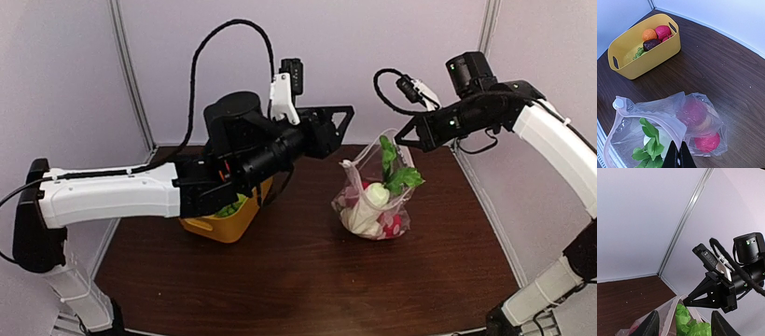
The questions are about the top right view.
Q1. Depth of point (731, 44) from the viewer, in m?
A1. 0.477

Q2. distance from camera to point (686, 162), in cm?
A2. 6.1

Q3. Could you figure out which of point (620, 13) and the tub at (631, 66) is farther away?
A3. point (620, 13)

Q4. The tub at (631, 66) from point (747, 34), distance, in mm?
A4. 494

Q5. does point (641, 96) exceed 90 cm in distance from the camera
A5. No.

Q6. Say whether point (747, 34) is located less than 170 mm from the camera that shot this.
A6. No.

